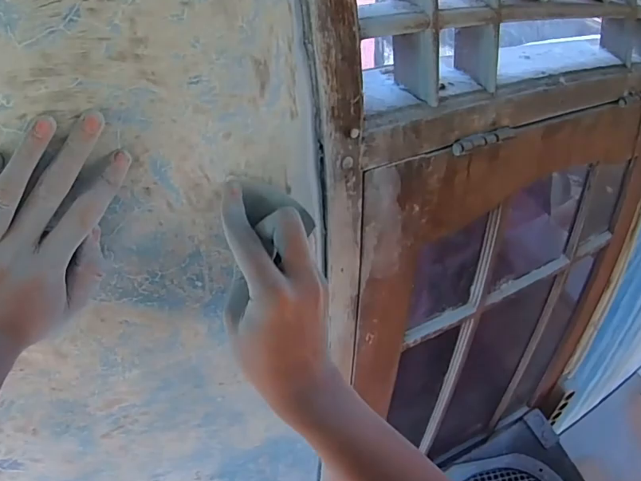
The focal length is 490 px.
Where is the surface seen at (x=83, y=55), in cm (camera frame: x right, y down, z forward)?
(-12.9, -11.0, 24.4)

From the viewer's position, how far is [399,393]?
70.9 centimetres

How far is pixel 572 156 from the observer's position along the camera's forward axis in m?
0.535

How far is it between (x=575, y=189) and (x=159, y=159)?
0.657 m

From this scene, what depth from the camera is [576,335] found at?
36.65 inches

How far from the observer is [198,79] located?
28.8cm

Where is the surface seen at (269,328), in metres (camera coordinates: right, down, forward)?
(-0.033, 0.058, 0.321)

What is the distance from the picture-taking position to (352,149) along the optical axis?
0.383 meters

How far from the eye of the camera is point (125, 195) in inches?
12.20

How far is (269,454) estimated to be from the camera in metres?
0.605

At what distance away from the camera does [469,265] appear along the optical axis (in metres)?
0.581

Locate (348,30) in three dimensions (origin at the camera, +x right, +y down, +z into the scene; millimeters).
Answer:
(27, -145, 323)

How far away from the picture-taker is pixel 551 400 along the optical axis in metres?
1.061

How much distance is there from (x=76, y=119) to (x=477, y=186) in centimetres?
38.0
